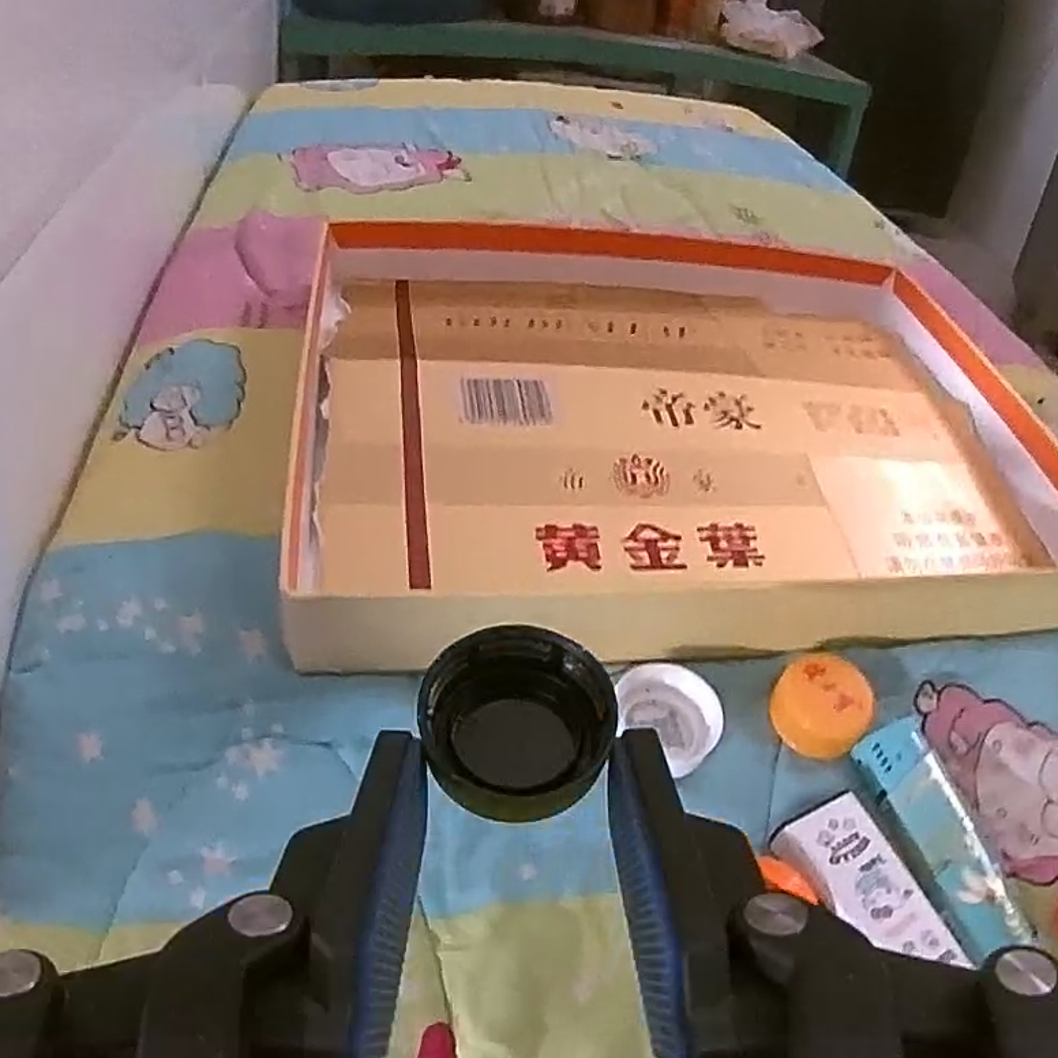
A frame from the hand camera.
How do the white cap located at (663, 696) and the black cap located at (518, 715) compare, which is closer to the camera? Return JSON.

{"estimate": "black cap"}

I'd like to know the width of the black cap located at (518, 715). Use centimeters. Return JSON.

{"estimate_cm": 3.0}

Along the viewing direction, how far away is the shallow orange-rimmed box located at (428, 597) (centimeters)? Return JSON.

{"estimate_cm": 20.1}

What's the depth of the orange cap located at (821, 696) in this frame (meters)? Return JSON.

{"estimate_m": 0.218}

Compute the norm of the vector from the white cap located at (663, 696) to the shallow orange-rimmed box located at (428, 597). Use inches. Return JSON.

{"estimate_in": 2.8}

